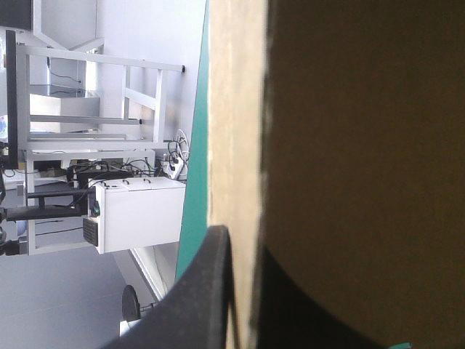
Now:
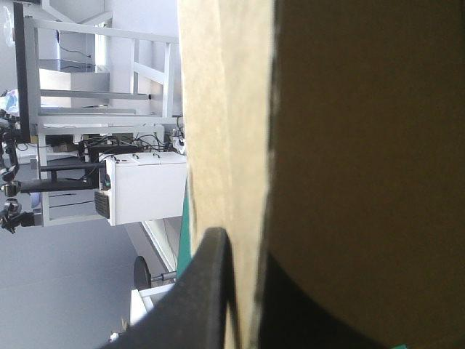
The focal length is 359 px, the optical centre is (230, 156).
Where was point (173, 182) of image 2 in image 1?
[164, 208]
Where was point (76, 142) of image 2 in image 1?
[65, 168]
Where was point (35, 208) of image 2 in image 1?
[21, 236]
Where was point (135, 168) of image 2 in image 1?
[126, 193]
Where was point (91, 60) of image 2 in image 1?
[82, 86]
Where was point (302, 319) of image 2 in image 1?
on the gripper
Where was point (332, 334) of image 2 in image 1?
on the gripper
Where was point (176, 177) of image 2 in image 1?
[167, 202]
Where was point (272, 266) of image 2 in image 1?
on the gripper
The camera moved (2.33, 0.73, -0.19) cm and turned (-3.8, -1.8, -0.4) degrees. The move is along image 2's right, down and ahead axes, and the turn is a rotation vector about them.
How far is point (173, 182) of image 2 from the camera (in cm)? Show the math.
In image 1: (164, 208)
Lens distortion: small
Corrected for the turn = (164, 208) rotated by (3.8, 1.8, 0.4) degrees = (176, 183)
Shift in x = 176 - 173 = 3 px, too small to triangulate
Estimated depth ≈ 309.9 cm
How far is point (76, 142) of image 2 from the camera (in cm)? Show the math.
In image 1: (65, 168)
Lens distortion: small
Corrected for the turn = (65, 168) rotated by (3.8, 1.8, 0.4) degrees = (78, 143)
Shift in x = 78 - 76 = 2 px, too small to triangulate
Estimated depth ≈ 325.7 cm
